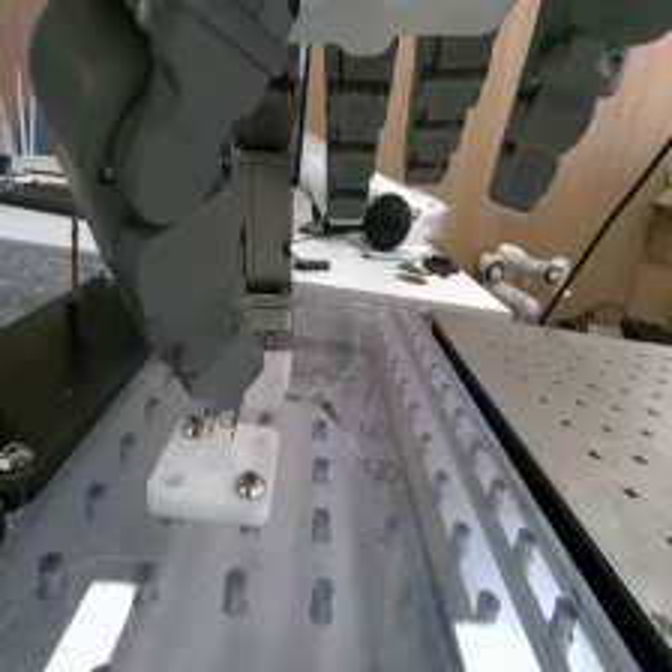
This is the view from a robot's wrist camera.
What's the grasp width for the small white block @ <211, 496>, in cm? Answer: About 4.0 centimetres.
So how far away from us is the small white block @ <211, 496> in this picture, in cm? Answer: Somewhere near 12.9 centimetres.
